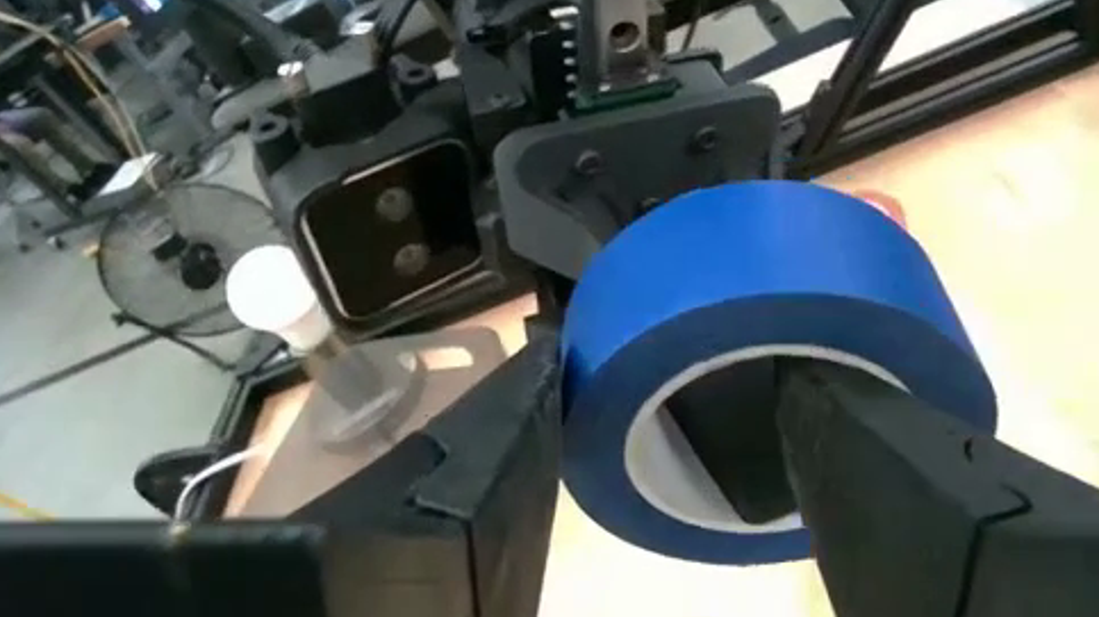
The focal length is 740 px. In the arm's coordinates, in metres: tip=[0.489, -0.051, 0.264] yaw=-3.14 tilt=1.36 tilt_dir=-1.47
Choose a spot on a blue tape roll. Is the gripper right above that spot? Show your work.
Blue tape roll: pixel (765, 269)
Where the gripper would land: (692, 414)
Gap right in the image ≈ 0.019 m
Gap up in the image ≈ -0.007 m (measured in the arm's xy plane; from this camera angle, the point appears above the landing spot)
Image right, in the arm's axes = (cos(yaw), sin(yaw)) = (cos(-3.14), sin(-3.14)) = (-1.000, -0.002)
Image up, in the arm's axes = (-sin(yaw), cos(yaw)) = (0.002, -1.000)
Move = gap right × image right + gap up × image up = 0.019 × (-1.000, -0.002) + (-0.007) × (0.002, -1.000) = (-0.019, 0.007) m
Target = tip + move = (0.489, -0.051) + (-0.019, 0.007) = (0.470, -0.044) m
Distance to move = √((-0.019)² + 0.007²) = 0.02025 m
Lined up (within 0.02 m)? 0.02025 ≥ 0.02, so no
